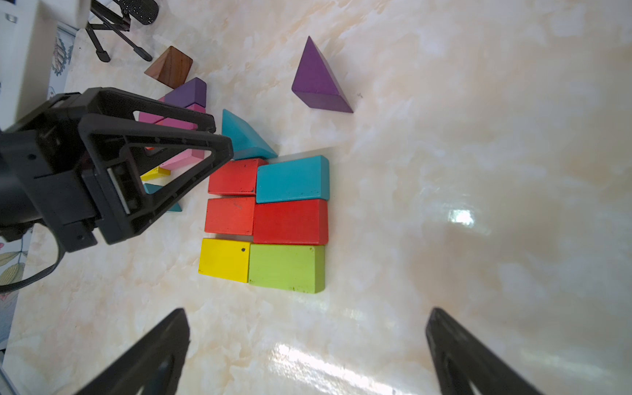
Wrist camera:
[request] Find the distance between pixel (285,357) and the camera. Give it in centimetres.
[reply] The depth is 18.8 cm.
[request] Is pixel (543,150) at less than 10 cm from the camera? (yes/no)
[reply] No
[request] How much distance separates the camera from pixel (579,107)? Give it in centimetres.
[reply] Around 12.9 cm.
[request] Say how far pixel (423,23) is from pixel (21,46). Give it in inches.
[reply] Straight line: 9.0 in.
